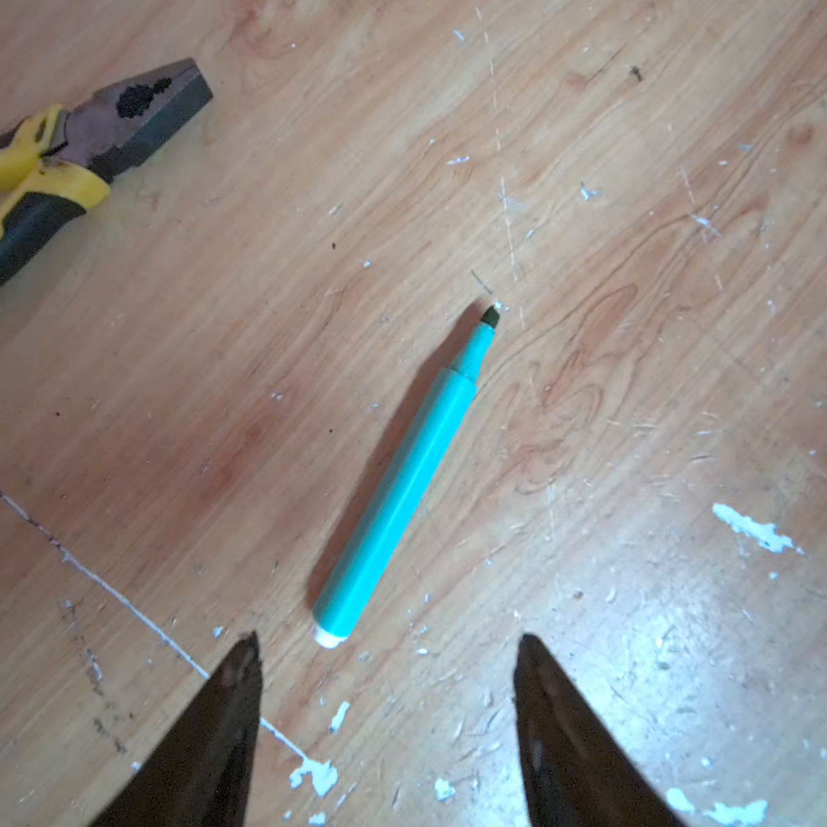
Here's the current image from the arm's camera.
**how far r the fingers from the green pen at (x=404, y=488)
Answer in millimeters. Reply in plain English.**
Right now, the green pen at (x=404, y=488) is 70 mm from the gripper tips.

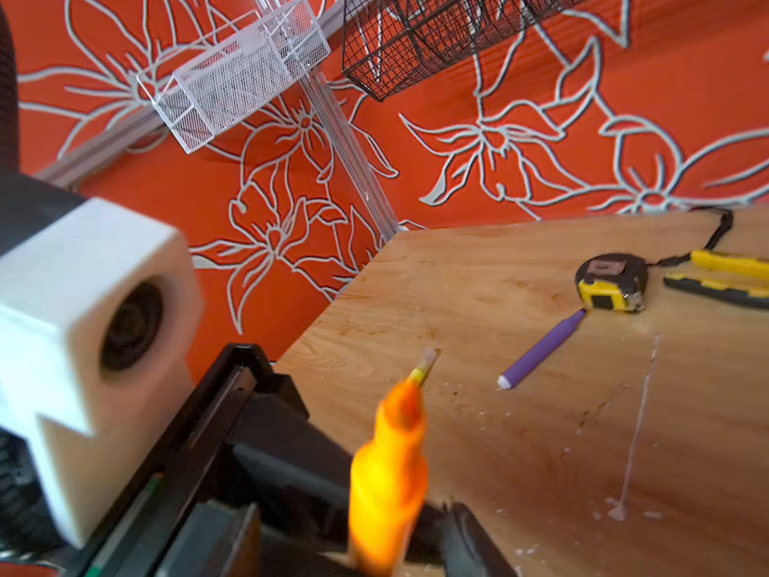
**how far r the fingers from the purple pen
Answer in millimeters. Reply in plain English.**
Right now, the purple pen is 384 mm from the gripper tips.

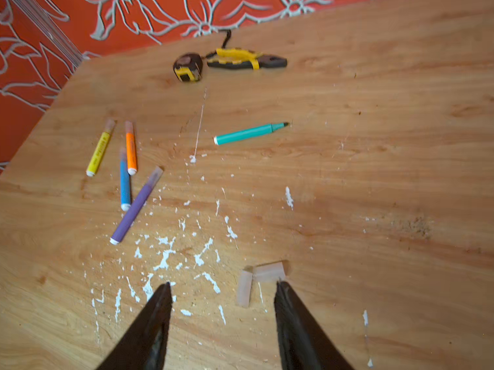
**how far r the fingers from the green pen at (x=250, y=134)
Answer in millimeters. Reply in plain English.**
Right now, the green pen at (x=250, y=134) is 291 mm from the gripper tips.

